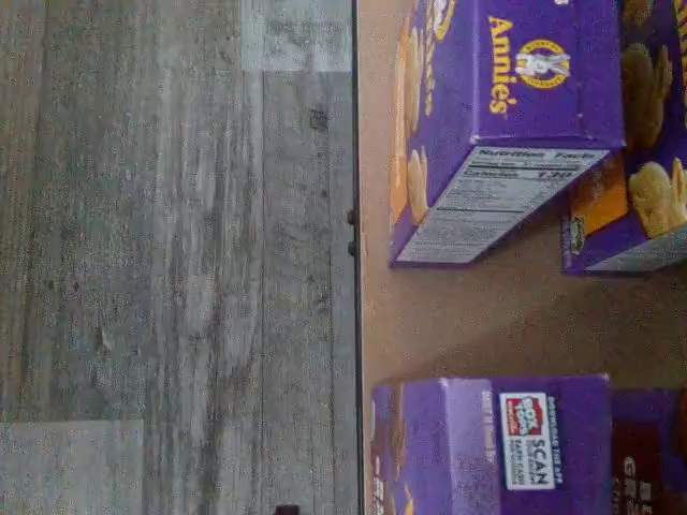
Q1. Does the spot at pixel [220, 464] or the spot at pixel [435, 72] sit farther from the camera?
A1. The spot at pixel [220, 464], I'd say.

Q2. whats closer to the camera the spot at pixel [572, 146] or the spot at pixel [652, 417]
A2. Going with the spot at pixel [572, 146].

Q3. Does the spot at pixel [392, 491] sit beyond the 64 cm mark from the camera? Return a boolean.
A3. False

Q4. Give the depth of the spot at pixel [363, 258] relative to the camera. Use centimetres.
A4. 38.9 cm.

